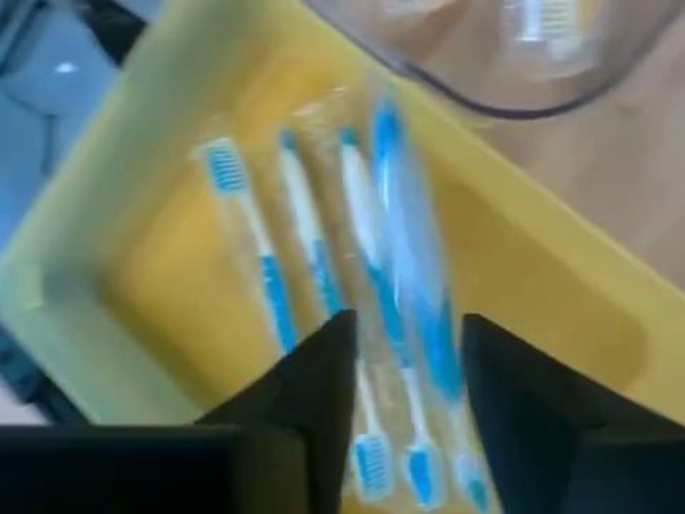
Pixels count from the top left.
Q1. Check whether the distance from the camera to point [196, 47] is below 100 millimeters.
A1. no

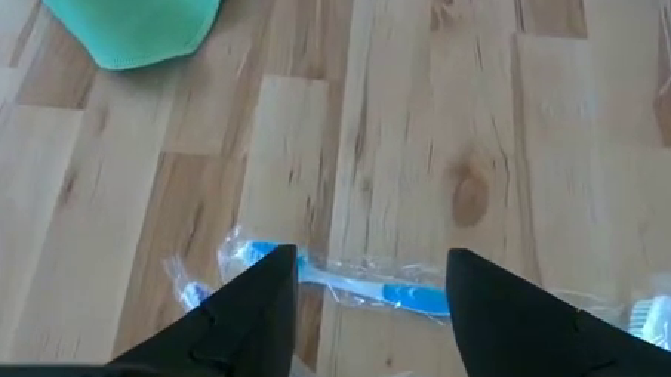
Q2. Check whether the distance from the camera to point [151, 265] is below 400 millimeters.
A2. yes

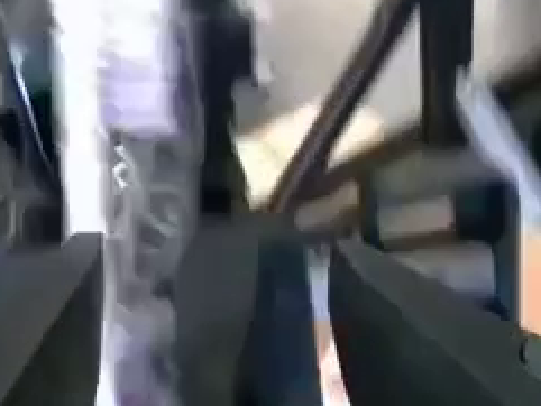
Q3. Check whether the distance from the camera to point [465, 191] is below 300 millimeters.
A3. yes

